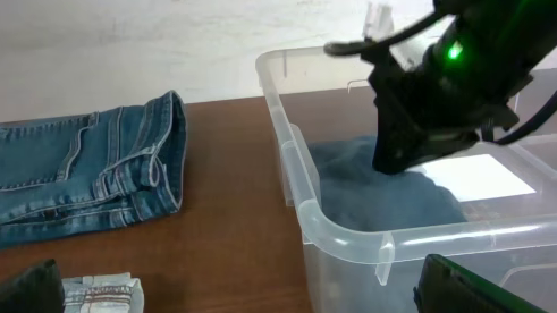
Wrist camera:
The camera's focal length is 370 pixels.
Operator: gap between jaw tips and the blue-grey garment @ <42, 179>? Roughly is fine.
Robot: 14 in.
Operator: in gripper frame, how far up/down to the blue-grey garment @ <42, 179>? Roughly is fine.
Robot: 5 in down.
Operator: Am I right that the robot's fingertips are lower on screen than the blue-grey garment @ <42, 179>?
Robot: Yes.
